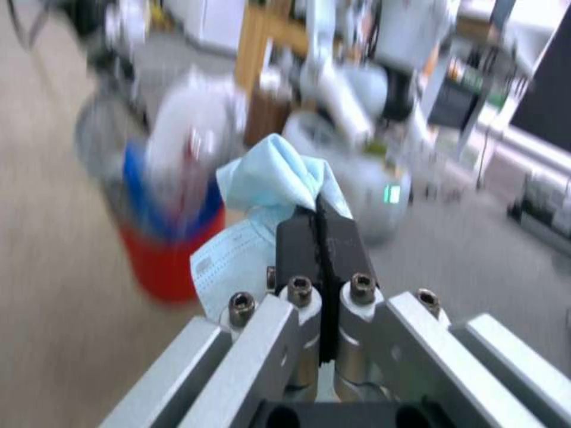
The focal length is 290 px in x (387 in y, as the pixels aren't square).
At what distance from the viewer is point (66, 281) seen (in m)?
0.554

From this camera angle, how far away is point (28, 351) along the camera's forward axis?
0.458m

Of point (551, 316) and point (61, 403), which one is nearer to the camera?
point (61, 403)

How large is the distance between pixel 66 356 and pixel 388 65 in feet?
3.681

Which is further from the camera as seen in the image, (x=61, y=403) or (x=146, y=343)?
(x=146, y=343)

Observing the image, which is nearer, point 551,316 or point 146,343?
point 146,343

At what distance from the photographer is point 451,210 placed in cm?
137.4

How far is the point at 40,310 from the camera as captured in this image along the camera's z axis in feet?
1.650

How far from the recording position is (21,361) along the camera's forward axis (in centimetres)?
44.7

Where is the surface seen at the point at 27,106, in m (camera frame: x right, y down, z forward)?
(-0.795, -0.251, 0.886)

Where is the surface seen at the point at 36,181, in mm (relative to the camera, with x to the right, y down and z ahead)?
(-607, -62, 700)

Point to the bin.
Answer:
[160,261]

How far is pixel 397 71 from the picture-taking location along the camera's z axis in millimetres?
1071

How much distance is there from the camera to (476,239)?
1.248 metres

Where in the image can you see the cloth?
[267, 175]

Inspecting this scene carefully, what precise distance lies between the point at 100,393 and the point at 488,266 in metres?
1.270

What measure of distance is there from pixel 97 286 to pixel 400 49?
1071mm

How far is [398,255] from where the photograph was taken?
0.969 meters

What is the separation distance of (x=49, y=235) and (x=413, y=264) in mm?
993
